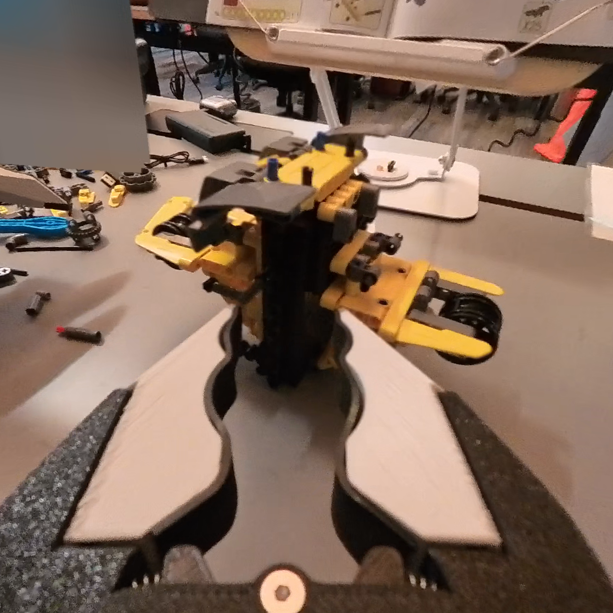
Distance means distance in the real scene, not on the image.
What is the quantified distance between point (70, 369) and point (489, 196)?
18.24 inches

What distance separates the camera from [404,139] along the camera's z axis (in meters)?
0.619

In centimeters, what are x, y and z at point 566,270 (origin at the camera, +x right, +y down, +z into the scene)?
(23.0, -2.8, 35.7)

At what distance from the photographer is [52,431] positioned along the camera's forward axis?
0.204 metres

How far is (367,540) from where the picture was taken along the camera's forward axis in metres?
0.069

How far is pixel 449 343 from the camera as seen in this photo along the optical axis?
0.561ft

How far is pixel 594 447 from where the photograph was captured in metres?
0.214

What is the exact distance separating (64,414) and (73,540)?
0.618 ft

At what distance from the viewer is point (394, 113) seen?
3.568 m

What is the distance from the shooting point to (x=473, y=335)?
0.581 feet

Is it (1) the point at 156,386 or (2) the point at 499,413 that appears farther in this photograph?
(2) the point at 499,413

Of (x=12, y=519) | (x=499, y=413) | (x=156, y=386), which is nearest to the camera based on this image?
(x=12, y=519)

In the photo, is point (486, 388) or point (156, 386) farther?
point (486, 388)

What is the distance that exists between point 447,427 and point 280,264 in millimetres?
115

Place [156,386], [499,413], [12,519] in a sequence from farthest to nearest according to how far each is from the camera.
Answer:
[499,413], [156,386], [12,519]

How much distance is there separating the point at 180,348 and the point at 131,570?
0.061 metres

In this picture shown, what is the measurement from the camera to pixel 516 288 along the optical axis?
0.332 m

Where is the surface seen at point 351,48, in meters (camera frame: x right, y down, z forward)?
(0.037, -0.210, 0.350)

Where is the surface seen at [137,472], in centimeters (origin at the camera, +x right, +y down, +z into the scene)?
(-3.2, 3.2, 6.9)

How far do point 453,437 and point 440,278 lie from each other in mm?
144

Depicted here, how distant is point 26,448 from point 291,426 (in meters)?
0.143

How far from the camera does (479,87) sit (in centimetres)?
34.2
